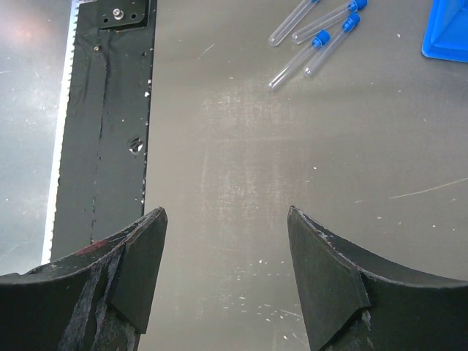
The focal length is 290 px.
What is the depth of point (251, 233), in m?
0.300
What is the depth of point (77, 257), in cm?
8.5
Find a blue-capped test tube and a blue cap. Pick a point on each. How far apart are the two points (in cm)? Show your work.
Blue-capped test tube: pixel (314, 65), depth ~ 31.6 cm
Blue cap: pixel (322, 38), depth ~ 31.1 cm
Offset across the image ~ 2.9 cm
Depth offset = 31.6 - 31.1 = 0.5 cm
Total distance = sqrt(offset across the image**2 + depth offset**2) = sqrt(2.9**2 + 0.5**2) = 2.9 cm
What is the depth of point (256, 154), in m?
0.313
